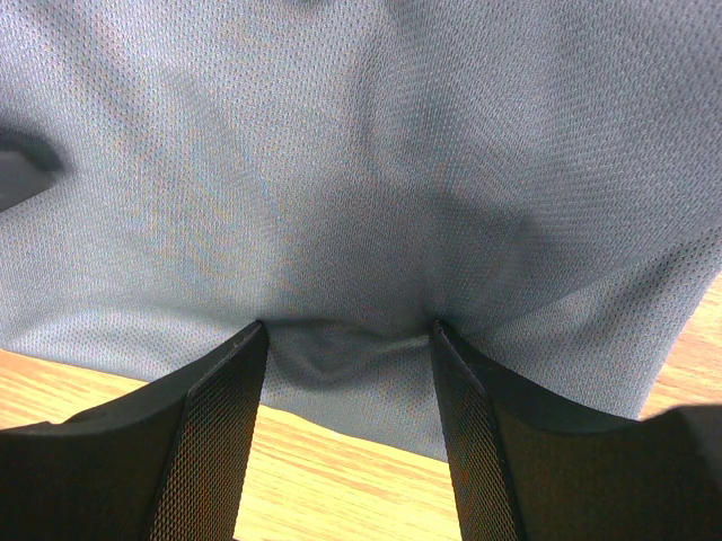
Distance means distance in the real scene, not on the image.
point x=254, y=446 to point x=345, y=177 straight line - 0.17 metres.
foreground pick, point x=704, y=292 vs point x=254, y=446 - Point x=704, y=292.
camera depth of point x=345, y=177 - 0.12 metres.
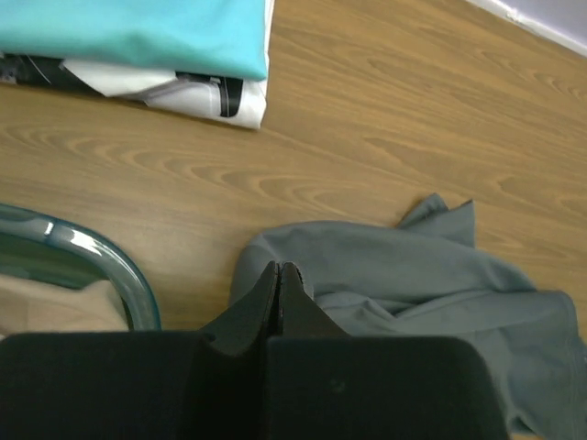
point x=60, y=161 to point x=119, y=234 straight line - 0.08 metres.
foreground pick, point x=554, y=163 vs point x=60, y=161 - Point x=60, y=161.
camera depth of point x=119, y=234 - 0.30 metres.
